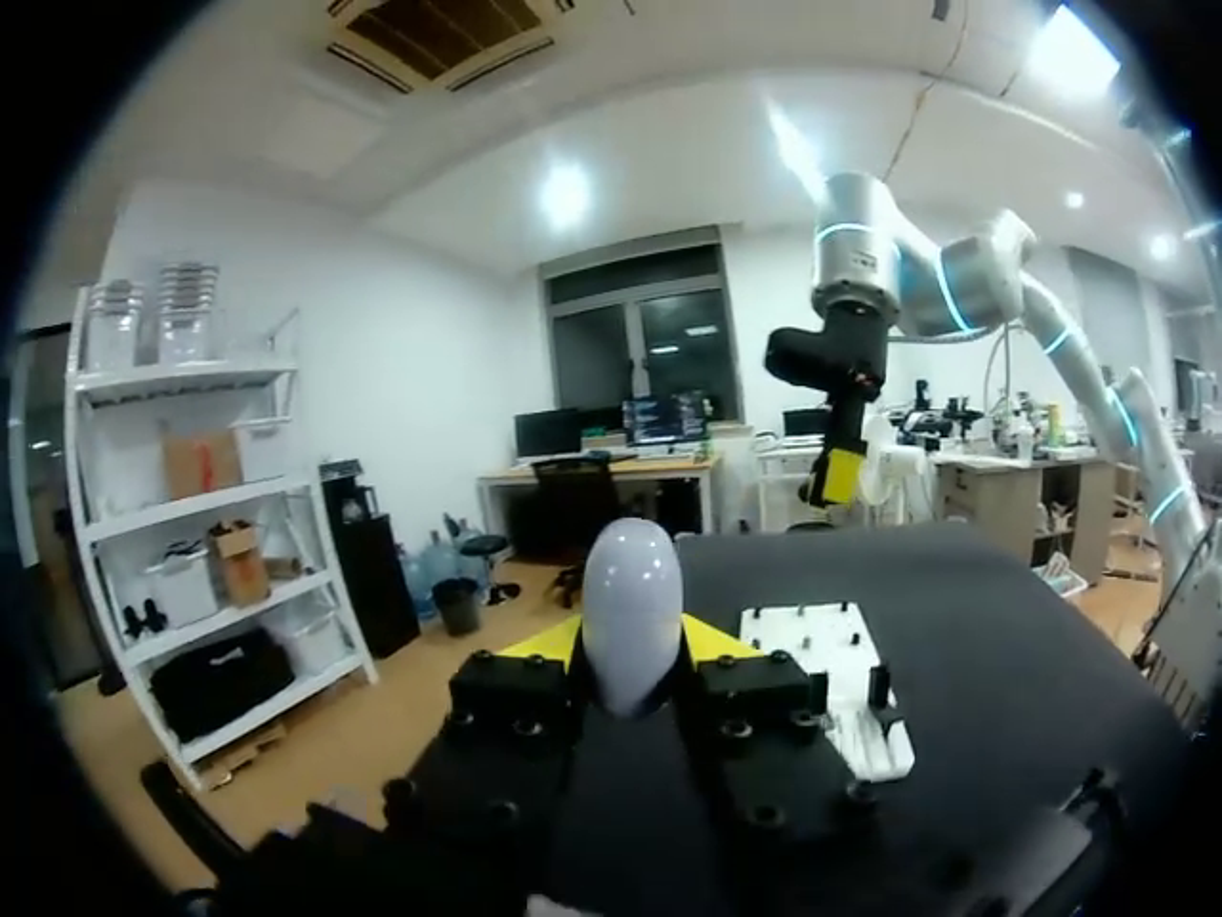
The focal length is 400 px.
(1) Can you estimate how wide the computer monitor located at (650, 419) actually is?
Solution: 0.315 meters
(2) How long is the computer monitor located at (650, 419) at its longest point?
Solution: 0.534 meters
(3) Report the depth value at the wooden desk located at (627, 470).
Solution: 2.306 meters
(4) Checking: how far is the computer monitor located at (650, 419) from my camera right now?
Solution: 2.652 meters
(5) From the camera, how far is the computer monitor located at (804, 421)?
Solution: 2.519 meters
